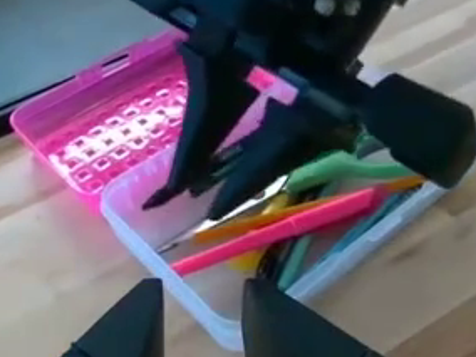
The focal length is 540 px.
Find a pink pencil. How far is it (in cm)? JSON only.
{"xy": [347, 206], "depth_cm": 31.8}
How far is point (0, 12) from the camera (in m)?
2.797
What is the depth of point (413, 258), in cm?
31.5
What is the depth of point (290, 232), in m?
0.315
